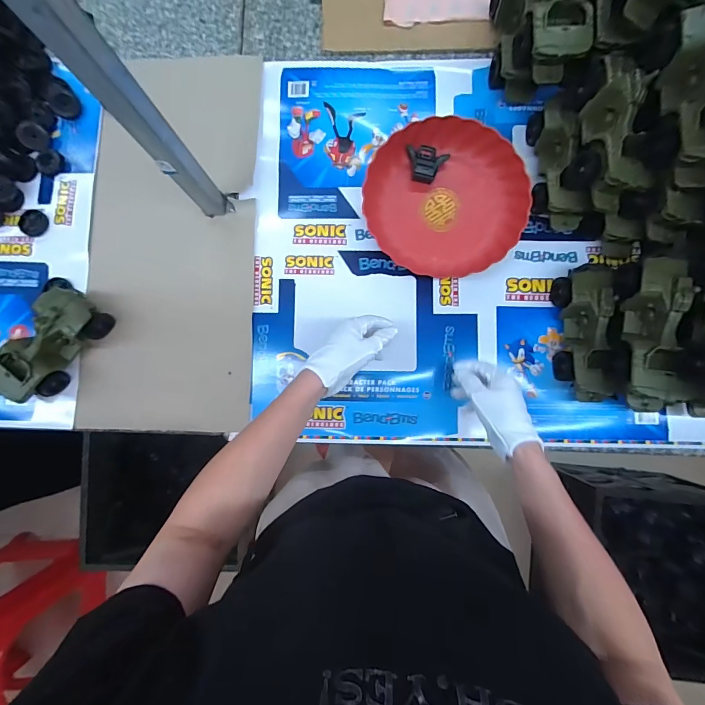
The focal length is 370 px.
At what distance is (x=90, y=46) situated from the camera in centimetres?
30.9

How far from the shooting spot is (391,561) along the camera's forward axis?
376 mm

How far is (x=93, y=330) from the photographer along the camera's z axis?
581mm

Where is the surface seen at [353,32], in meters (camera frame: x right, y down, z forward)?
(0.002, -0.532, 0.622)

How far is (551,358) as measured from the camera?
0.579 m

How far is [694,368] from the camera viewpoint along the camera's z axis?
1.391ft

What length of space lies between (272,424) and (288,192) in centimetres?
40.4

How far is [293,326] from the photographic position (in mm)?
602

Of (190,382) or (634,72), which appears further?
(190,382)

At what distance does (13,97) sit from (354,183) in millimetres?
565

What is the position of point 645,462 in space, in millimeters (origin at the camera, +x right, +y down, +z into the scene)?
(1039, 392, 1326)

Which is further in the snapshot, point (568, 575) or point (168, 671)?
point (568, 575)

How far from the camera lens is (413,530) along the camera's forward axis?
0.385m

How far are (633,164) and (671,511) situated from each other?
3.332 feet

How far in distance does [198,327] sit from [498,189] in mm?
615

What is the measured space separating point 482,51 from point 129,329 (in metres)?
0.781

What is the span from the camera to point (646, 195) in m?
0.491

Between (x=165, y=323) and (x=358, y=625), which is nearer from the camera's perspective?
(x=358, y=625)

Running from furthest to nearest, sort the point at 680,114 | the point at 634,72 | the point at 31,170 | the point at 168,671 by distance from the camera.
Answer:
the point at 31,170 → the point at 634,72 → the point at 680,114 → the point at 168,671

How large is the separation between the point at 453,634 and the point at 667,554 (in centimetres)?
108.1

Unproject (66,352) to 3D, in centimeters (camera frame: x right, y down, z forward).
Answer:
(-44.7, 0.0, 58.4)

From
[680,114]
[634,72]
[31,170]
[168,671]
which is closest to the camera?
[168,671]

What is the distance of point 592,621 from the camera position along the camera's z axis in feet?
1.101
